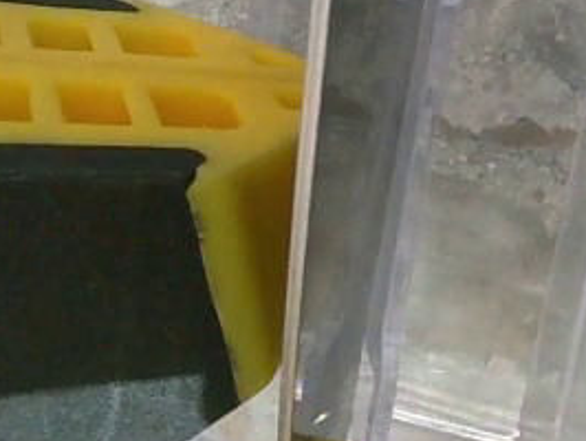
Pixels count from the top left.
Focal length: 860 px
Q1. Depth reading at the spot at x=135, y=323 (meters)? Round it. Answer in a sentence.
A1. It's 0.09 metres away.

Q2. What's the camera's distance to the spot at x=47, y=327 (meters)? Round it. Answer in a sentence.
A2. The spot at x=47, y=327 sits about 0.09 metres away.

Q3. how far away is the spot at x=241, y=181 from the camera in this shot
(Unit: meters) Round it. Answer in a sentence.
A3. It's 0.09 metres away.

